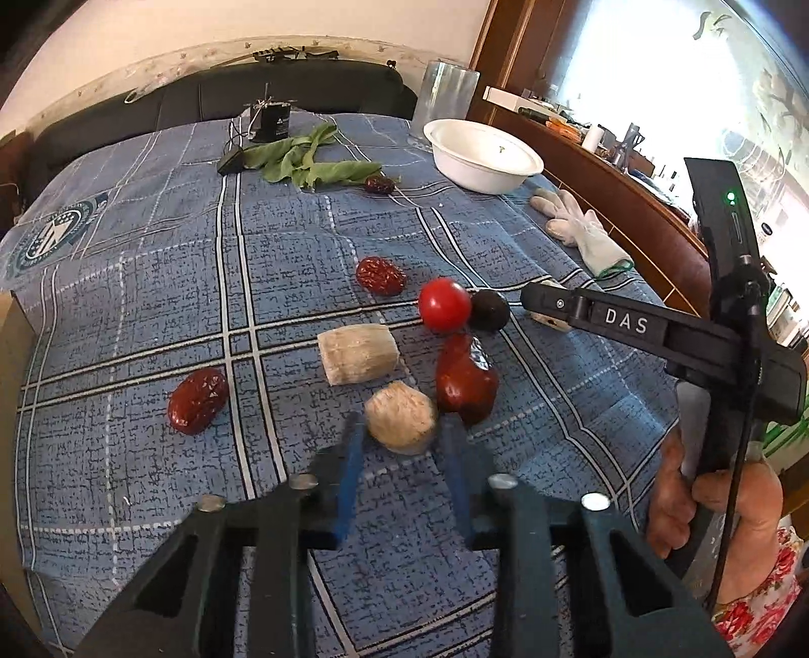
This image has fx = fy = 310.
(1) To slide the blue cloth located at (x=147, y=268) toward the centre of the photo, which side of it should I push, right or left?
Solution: Left
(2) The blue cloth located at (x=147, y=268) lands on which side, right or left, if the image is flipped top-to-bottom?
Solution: Left
